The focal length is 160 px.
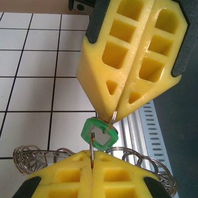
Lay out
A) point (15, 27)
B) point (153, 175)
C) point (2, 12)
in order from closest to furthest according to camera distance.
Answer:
point (153, 175)
point (15, 27)
point (2, 12)

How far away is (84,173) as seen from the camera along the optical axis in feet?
0.218

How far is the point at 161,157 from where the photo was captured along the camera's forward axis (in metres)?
0.330

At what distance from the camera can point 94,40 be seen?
0.245ft

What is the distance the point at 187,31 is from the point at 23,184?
0.099m

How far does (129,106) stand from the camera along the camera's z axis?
7.9cm

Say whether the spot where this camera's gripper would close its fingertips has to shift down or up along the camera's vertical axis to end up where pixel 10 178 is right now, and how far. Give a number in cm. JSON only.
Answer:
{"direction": "down", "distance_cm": 10.7}

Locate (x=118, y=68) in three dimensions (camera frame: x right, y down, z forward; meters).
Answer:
(0.010, -0.015, 0.082)

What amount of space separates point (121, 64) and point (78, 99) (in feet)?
1.016

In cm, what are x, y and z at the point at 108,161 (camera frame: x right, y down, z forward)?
(0.4, 3.0, 7.7)

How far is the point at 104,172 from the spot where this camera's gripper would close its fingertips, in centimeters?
2.4

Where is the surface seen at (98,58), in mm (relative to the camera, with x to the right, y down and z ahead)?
(0, -19, 75)

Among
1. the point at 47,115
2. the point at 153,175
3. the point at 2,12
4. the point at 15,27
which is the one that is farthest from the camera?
the point at 2,12

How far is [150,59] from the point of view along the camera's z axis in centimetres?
8.0

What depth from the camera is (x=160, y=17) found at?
0.084m

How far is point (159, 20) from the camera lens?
0.085 metres

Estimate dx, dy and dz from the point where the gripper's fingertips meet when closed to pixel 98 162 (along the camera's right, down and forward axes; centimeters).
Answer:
(0.5, -0.5, -1.7)

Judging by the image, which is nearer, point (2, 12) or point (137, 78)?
point (137, 78)

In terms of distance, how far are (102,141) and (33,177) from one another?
0.155ft

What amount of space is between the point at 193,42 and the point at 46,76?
37.3cm

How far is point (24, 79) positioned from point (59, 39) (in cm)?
17.7

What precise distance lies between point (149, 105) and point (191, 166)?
0.147m

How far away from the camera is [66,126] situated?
34.2cm

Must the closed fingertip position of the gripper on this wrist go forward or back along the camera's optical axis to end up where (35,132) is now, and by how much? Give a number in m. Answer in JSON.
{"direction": "forward", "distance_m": 0.235}

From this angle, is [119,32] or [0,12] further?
[0,12]

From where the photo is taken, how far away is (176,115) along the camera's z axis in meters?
0.388
